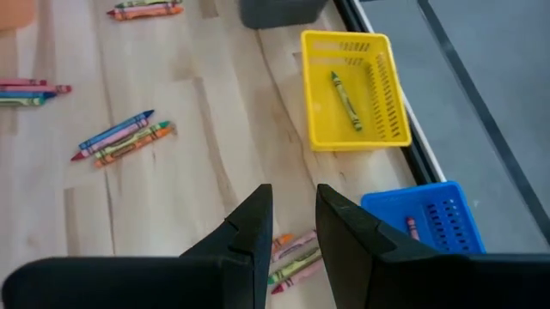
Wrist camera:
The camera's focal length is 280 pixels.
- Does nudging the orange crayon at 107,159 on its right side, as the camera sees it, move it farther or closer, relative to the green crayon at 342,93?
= farther
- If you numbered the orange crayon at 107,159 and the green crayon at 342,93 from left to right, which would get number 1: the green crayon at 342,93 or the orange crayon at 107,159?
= the orange crayon
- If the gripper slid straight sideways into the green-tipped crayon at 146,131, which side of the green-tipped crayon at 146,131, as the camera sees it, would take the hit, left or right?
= right
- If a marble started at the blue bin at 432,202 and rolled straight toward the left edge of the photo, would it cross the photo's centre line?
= yes
